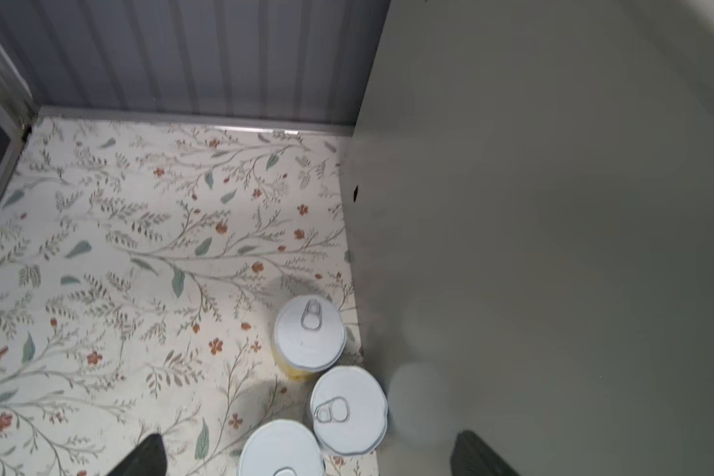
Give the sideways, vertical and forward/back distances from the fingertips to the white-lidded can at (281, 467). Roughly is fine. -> Left: 2 cm, down: 18 cm, forward: 12 cm.
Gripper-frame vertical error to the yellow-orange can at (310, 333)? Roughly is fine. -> Down: 12 cm.
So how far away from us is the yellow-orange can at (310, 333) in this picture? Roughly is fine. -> Approx. 34 cm.
